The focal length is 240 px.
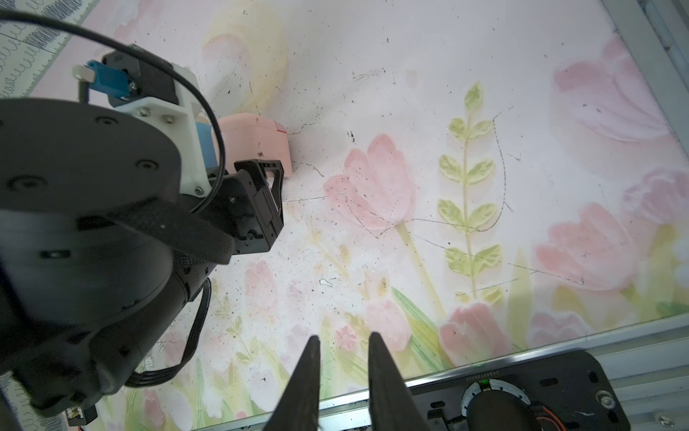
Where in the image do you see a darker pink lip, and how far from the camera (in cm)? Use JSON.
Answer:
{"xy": [279, 129], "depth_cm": 28.9}

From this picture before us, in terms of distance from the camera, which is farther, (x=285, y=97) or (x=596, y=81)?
(x=285, y=97)

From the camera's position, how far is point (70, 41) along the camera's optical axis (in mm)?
457

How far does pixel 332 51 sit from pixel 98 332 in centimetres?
31.2

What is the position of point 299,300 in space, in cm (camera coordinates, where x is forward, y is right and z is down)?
(33.1, -5.6, 11.4)

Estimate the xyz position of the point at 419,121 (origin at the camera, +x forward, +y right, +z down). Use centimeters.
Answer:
(26.7, 8.7, -9.2)

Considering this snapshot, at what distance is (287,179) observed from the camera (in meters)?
0.325

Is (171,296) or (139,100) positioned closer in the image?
(171,296)

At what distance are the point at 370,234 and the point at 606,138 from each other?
0.234 meters

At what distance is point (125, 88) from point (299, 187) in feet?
0.618

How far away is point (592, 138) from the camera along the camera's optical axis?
0.220m

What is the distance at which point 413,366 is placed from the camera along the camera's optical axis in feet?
0.940

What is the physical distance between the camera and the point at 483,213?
9.93 inches

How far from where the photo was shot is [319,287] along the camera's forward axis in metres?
0.319

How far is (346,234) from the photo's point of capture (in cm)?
30.2

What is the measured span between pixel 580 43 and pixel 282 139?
30.4 cm

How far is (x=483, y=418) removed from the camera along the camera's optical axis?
0.182m

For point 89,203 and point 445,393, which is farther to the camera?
point 445,393
